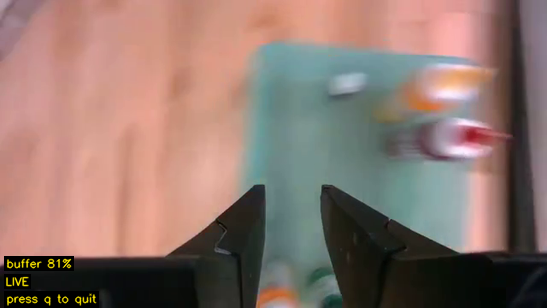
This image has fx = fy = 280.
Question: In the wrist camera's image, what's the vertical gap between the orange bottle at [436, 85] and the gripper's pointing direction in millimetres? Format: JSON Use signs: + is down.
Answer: {"down_mm": -32}

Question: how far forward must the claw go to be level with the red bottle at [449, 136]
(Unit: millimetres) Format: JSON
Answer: {"result_mm": 92}

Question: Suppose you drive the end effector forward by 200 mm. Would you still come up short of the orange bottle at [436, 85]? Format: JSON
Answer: {"result": false}

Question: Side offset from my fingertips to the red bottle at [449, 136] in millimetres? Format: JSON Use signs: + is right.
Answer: {"right_mm": 114}

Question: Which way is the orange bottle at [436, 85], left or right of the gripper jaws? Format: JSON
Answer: {"result": "right"}

